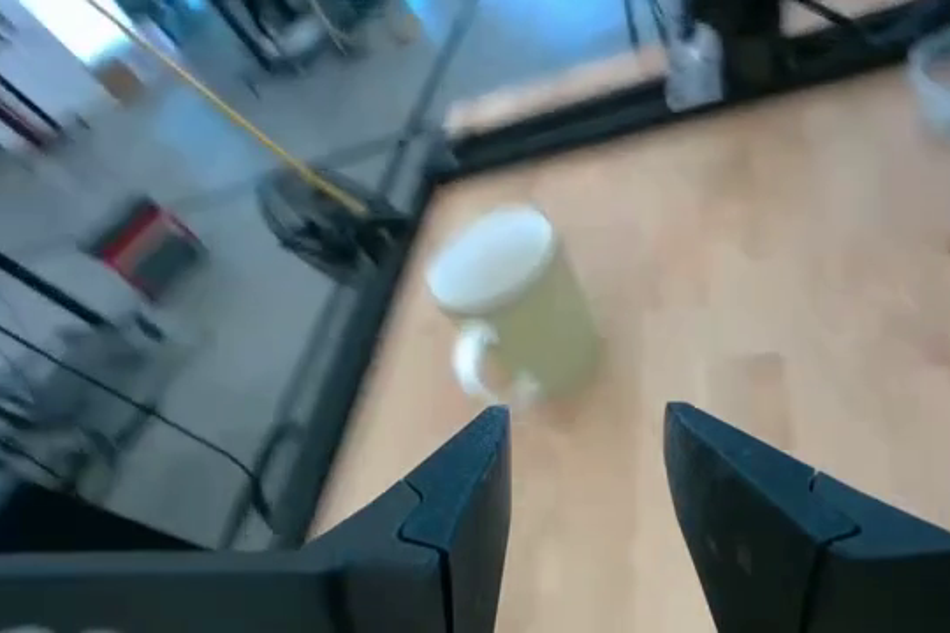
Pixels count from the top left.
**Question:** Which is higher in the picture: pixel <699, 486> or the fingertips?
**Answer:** The fingertips

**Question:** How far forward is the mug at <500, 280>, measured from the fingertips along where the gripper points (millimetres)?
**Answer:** Around 236 millimetres

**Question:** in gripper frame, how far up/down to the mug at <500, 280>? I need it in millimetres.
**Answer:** Down by 38 millimetres

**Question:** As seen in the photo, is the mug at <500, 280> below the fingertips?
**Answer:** No

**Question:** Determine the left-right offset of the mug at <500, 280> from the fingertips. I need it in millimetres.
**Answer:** Left by 29 millimetres

